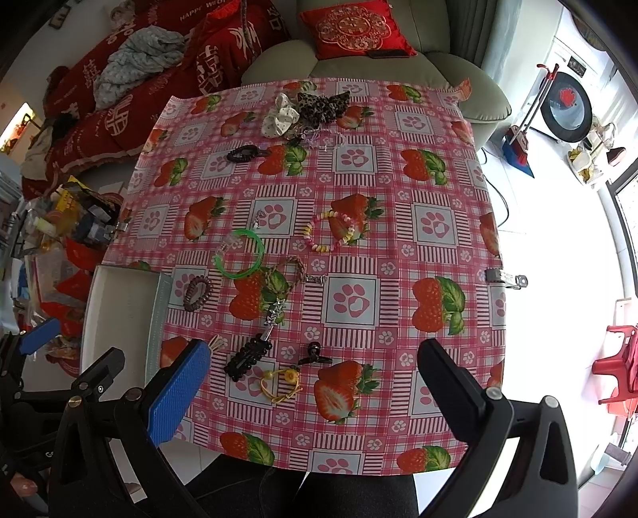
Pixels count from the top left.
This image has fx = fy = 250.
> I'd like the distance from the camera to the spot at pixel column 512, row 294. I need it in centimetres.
It's about 82.7 cm away.
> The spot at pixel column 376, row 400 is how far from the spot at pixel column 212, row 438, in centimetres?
approx 24.9 cm
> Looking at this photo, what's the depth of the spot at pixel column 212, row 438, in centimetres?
28.5 cm or so.
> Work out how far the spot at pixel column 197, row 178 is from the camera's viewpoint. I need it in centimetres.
Somewhere near 42.2 cm.
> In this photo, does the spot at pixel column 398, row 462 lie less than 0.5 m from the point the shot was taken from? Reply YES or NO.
YES
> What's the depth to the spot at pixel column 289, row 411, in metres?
0.291 m from the camera.
